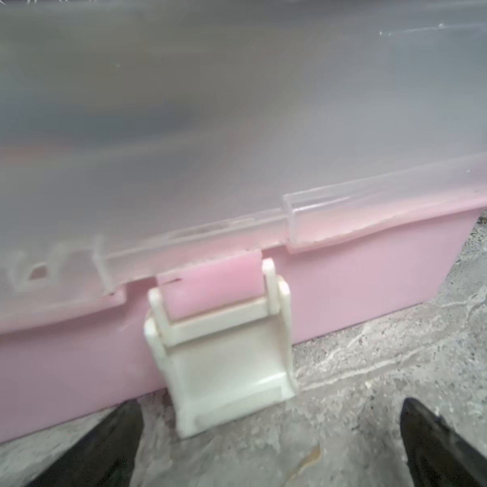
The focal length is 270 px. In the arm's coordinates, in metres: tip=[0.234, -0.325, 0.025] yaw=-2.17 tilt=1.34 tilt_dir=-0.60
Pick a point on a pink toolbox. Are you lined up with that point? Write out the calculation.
Pink toolbox: at (185, 185)
Going straight down, the gripper lands at: (275, 415)
Offset right in the image ≈ -0.022 m
Offset up in the image ≈ 0.024 m
Image right, in the arm's axes = (cos(yaw), sin(yaw)) = (cos(-2.17), sin(-2.17)) = (-0.564, -0.826)
Image up, in the arm's axes = (-sin(yaw), cos(yaw)) = (0.826, -0.564)
Move = offset right × image right + offset up × image up = -0.022 × (-0.564, -0.826) + 0.024 × (0.826, -0.564) = (0.032, 0.005) m
Goal = tip + move = (0.234, -0.325) + (0.032, 0.005) = (0.266, -0.320) m
Length of the move = √(0.032² + 0.005²) = 0.032 m
Lined up (within 0.02 m)? 0.032 ≥ 0.02, so no
